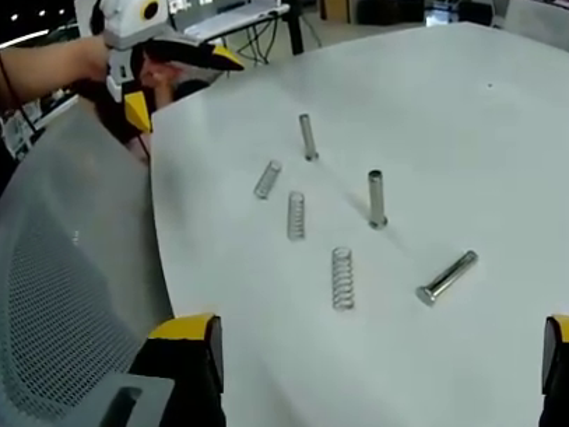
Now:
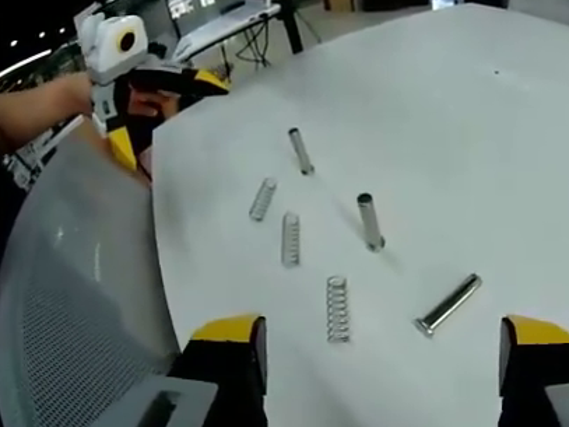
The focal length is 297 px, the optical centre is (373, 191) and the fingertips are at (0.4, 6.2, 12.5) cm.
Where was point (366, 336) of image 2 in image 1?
[370, 304]
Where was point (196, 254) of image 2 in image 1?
[198, 227]
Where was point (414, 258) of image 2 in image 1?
[415, 236]
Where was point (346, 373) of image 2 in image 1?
[350, 337]
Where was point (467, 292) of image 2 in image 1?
[465, 266]
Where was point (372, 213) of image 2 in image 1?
[380, 190]
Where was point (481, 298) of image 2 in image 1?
[478, 273]
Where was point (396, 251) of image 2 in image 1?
[398, 229]
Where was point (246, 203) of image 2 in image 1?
[251, 183]
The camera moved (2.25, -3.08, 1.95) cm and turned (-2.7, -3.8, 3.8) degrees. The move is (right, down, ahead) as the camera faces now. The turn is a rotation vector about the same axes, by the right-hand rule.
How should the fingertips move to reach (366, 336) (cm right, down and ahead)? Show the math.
In image 1: (370, 304)
Lens distortion: too large to triangulate
Depth by eye ≈ 19.7 cm
Right of the camera ≈ -0.5 cm
Down from the camera ≈ 10.5 cm
From the fingertips = (right, down, depth) - fingertips = (-0.5, 10.5, 19.7) - (0.4, 6.2, 12.5) = (-0.9, 4.3, 7.2) cm
If I closed now, would that point be between the fingertips? no
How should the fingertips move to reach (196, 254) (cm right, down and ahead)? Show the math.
In image 1: (198, 227)
Lens distortion: too large to triangulate
Depth by eye ≈ 27.3 cm
Right of the camera ≈ -19.0 cm
Down from the camera ≈ 6.7 cm
From the fingertips = (right, down, depth) - fingertips = (-19.0, 6.7, 27.3) - (0.4, 6.2, 12.5) = (-19.4, 0.5, 14.8) cm
If I closed now, would that point be between the fingertips? no
